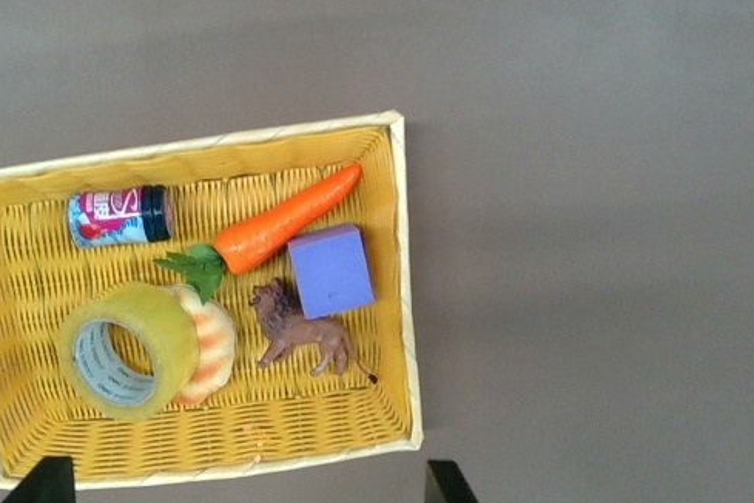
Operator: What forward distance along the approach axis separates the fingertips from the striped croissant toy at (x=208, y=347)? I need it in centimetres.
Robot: 35.8 cm forward.
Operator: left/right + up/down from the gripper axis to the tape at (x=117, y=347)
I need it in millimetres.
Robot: The alignment correction needed for the tape at (x=117, y=347) in the gripper frame is 153 mm to the left and 72 mm down.
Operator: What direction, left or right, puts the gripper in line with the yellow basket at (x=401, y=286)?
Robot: For the yellow basket at (x=401, y=286), it's right.
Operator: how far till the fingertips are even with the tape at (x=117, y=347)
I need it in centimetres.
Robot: Something like 39.4 cm.
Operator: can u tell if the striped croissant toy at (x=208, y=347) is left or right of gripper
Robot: Looks like left.
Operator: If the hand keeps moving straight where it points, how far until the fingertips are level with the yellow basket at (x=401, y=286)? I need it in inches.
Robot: 12.8 in or so.
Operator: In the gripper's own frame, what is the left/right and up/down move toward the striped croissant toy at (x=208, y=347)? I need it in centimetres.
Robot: It's 6.2 cm to the left and 6.2 cm down.
